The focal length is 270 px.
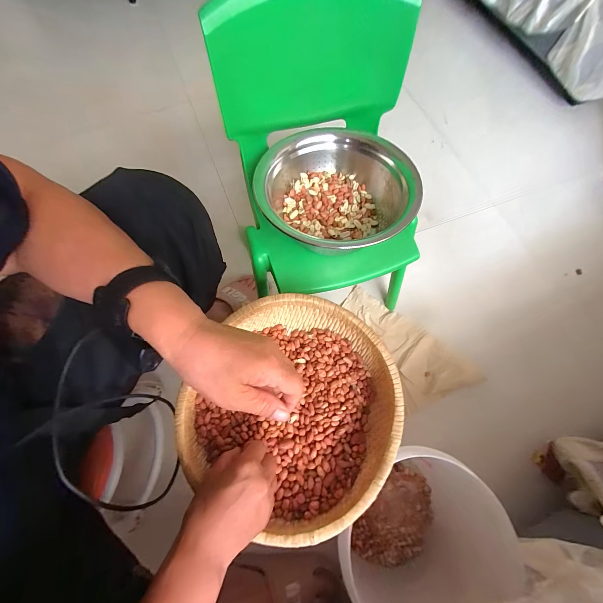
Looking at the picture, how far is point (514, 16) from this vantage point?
0.995 m

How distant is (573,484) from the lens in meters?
0.526

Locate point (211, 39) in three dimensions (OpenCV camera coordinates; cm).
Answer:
(-10.7, -31.2, 32.1)

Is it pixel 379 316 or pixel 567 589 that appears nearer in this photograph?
pixel 567 589

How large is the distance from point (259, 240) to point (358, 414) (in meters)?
0.330

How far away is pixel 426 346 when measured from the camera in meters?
0.690

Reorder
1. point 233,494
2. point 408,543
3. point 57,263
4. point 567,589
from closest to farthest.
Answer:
point 57,263 → point 233,494 → point 567,589 → point 408,543

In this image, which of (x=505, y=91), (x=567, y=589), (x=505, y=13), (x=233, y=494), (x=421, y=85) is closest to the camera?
(x=233, y=494)

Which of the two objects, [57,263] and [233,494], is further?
[233,494]

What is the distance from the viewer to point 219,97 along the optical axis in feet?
1.258

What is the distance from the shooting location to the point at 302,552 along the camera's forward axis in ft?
1.729

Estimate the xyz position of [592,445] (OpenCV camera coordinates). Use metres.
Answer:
(0.563, 0.279, 0.522)

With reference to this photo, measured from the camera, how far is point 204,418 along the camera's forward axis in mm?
376

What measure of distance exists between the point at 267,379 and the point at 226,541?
0.544 feet

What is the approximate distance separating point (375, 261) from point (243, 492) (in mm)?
377

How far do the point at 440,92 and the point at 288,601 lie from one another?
2005mm

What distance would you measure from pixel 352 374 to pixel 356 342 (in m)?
0.050

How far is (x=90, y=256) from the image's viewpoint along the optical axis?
22.4 centimetres

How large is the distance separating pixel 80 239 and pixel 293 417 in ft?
1.063

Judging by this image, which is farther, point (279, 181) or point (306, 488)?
point (279, 181)

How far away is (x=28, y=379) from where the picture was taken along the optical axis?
295 millimetres

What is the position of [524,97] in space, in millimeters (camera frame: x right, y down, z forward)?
(1013, -926, 1225)

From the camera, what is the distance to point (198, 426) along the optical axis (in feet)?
1.220
